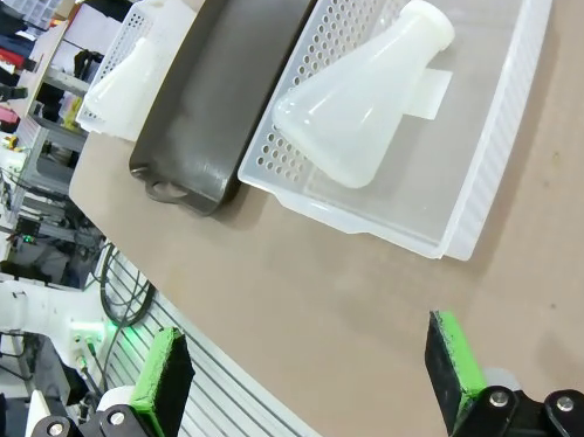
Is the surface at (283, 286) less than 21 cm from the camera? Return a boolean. false
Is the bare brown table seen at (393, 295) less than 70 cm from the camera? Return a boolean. true
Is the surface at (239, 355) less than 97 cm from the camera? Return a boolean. true
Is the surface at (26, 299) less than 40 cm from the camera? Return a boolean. false
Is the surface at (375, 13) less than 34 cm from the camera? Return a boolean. false
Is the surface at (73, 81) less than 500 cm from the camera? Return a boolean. true
